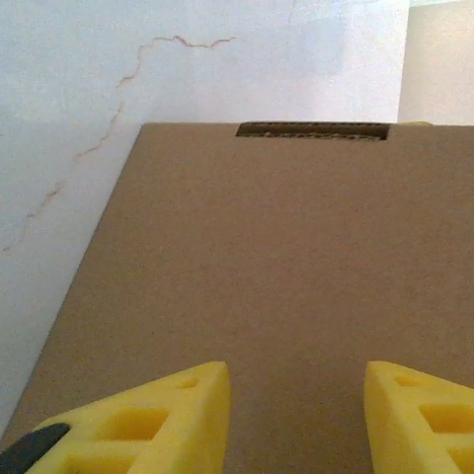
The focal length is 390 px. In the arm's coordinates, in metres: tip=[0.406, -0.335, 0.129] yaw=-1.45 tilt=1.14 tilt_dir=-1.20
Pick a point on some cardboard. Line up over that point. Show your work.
Cardboard: at (295, 261)
Spot straight below the gripper: (33, 309)
Offset right in the image ~ 0.035 m
Offset up in the image ~ 0.019 m
Image right, in the arm's axes = (cos(yaw), sin(yaw)) = (cos(-1.45), sin(-1.45)) = (0.121, -0.993)
Image up, in the arm's axes = (-sin(yaw), cos(yaw)) = (0.993, 0.121)
Move = offset right * image right + offset up * image up = 0.035 * (0.121, -0.993) + 0.019 * (0.993, 0.121) = (0.023, -0.032) m
New position = tip + move = (0.406, -0.335) + (0.023, -0.032) = (0.429, -0.367) m
Distance to move = sqrt(0.023**2 + (-0.032)**2) = 0.039 m
Lined up to begin with (within 0.02 m)? 0.039 >= 0.02, so no
